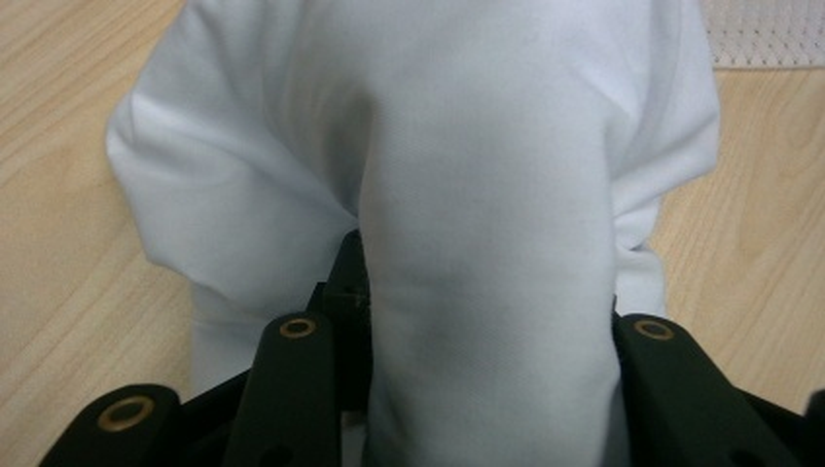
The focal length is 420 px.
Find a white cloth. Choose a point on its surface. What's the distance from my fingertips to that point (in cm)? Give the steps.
Where the fingertips would meet: pixel (450, 257), depth ≈ 11.2 cm
White cloth: pixel (483, 129), depth ≈ 6.0 cm
Forward = object depth - fingertip depth = 6.0 - 11.2 = -5.2 cm
Right of the fingertips ≈ 0.0 cm
Down from the fingertips ≈ -2.1 cm
Total distance = √(forward² + right² + down²) = √((-5.2)² + 0.0² + (-2.1)²) = 5.6 cm
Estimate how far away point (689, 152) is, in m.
0.099
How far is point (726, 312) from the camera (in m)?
0.137
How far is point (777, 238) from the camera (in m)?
0.146
